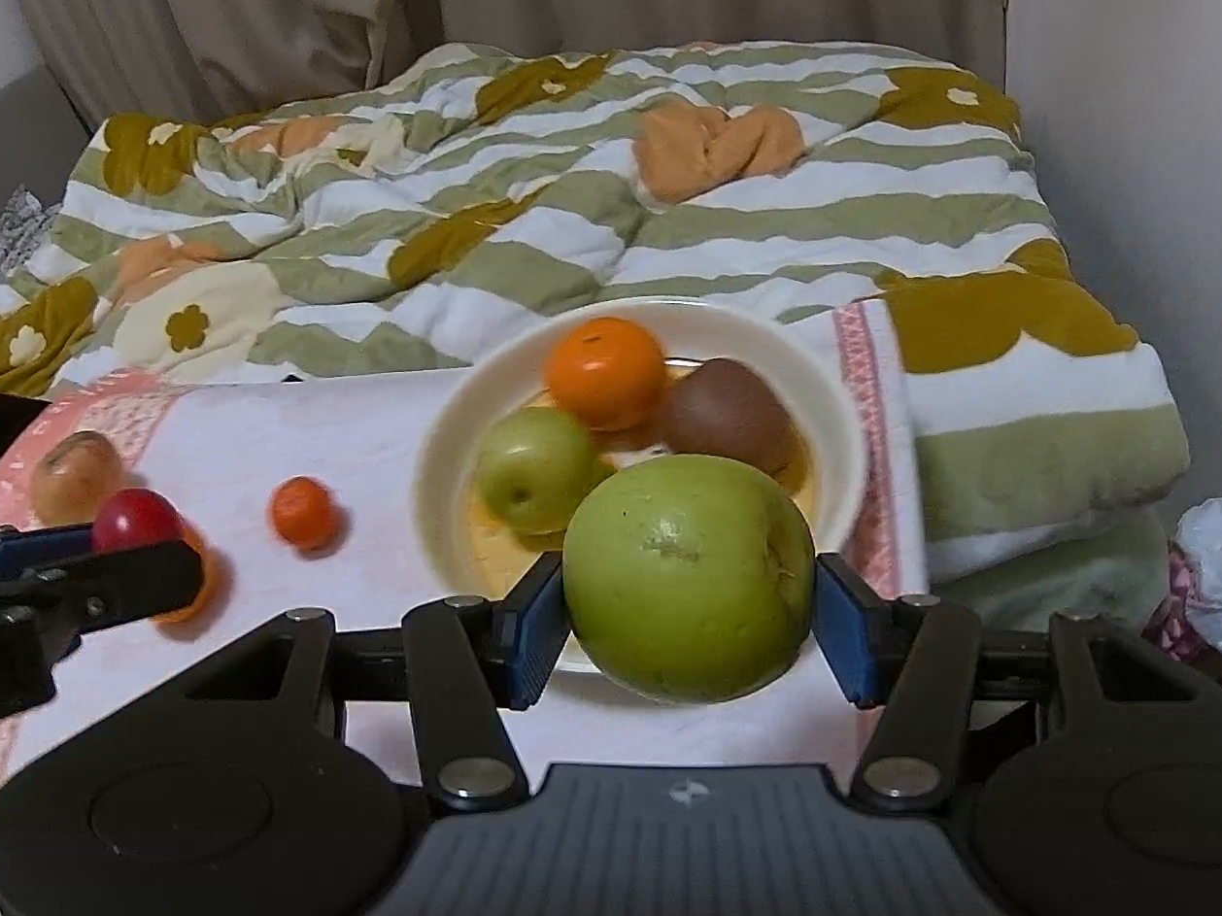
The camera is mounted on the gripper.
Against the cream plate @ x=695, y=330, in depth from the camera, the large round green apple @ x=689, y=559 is closer.
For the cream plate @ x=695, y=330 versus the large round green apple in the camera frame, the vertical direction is up.
